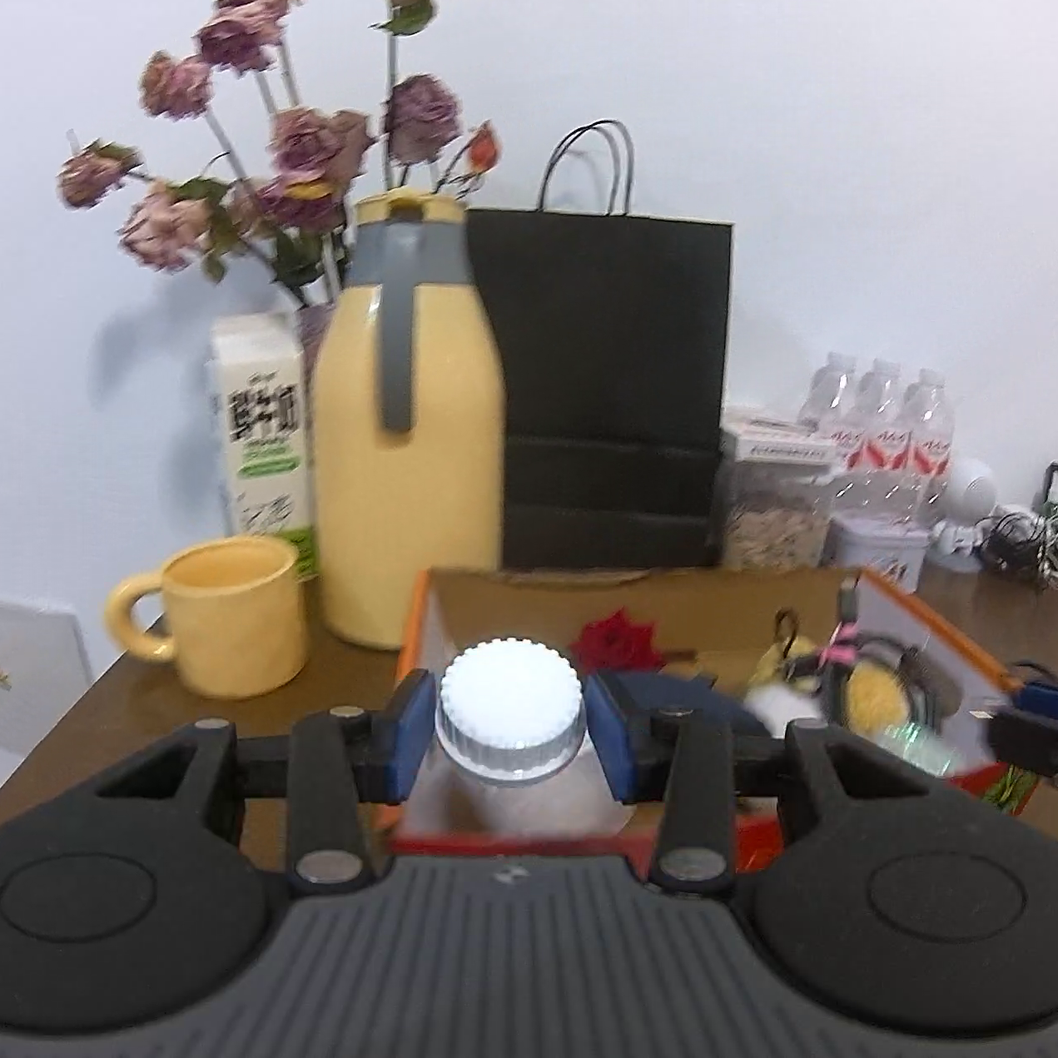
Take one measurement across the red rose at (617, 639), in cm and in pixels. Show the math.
Real size: about 5.0 cm
Edges: (576, 641), (652, 639)
Size in pixels = sqrt((652 - 576)^2 + (641 - 639)^2) = 76 px
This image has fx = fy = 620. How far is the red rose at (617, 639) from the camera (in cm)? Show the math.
Depth = focal length * real size / size in pixels = 620 * 5.0 / 76 = 40.8 cm
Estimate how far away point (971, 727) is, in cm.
27.9
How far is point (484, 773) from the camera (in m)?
0.139
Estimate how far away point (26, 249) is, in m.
0.572
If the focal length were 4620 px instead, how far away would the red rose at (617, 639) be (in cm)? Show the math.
Depth = focal length * real size / size in pixels = 4620 * 5.0 / 76 = 303.9 cm
